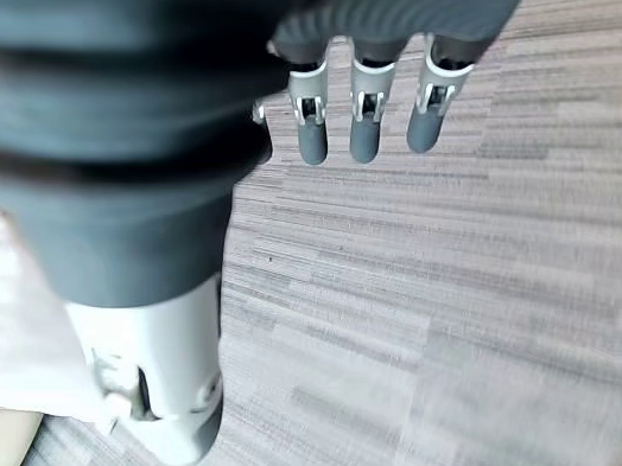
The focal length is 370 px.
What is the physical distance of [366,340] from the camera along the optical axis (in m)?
0.670

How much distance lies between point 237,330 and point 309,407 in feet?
0.722

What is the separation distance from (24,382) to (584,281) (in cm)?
97.6

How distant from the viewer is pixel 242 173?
0.069 m

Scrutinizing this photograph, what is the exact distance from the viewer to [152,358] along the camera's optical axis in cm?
7.5

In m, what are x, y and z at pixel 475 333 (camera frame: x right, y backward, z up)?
(0.258, -0.603, -0.159)

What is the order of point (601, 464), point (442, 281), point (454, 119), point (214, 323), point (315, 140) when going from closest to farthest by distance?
point (214, 323) → point (315, 140) → point (601, 464) → point (442, 281) → point (454, 119)

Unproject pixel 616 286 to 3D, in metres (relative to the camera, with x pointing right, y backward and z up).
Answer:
(0.433, -0.553, -0.076)

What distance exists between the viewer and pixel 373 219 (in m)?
0.754

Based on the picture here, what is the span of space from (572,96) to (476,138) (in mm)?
162

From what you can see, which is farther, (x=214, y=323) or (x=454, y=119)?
(x=454, y=119)

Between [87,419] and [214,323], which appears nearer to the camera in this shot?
[214,323]

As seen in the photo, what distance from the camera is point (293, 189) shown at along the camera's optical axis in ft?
2.870

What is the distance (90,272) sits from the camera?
0.199 ft

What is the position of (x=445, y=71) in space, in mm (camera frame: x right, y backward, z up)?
(46, -131, 55)

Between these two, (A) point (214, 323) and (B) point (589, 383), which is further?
(B) point (589, 383)

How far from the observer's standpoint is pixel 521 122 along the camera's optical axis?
0.699 meters

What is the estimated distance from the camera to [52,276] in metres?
0.065

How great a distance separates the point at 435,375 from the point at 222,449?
1.381 feet

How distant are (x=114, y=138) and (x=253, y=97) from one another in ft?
0.078

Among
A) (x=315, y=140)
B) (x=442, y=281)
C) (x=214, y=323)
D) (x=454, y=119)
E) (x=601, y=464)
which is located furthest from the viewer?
(x=454, y=119)

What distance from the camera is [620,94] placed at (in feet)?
2.117

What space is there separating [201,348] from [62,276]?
0.032m
